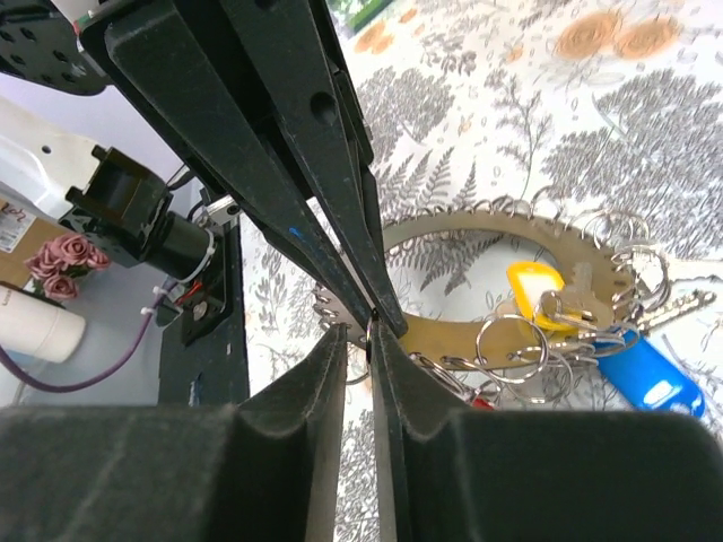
* **L/R of the yellow key at pixel <531, 279> w.r.t. gripper:** Right
* **the blue tag lateral position vs fingertips:** 11.0 cm to the right
* **fingertip-to-small key at pixel <576, 298> lateral offset:** 8.3 cm to the right
